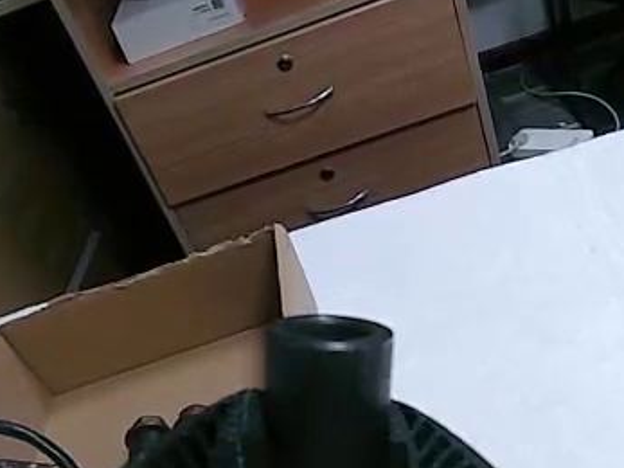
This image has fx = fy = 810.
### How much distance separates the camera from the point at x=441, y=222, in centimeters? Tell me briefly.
The point at x=441, y=222 lies at roughly 39.2 centimeters from the camera.

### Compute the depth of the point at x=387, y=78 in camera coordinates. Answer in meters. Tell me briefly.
The point at x=387, y=78 lies at roughly 0.973 meters from the camera.

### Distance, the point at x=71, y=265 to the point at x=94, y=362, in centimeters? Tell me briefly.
Taking depth into account, the point at x=71, y=265 and the point at x=94, y=362 are 86.5 centimeters apart.

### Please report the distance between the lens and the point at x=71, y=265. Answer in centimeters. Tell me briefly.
The point at x=71, y=265 lies at roughly 120.7 centimeters from the camera.

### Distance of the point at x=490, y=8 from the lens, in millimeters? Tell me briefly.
The point at x=490, y=8 sits 1509 millimeters from the camera.

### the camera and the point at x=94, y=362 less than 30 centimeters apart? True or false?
False

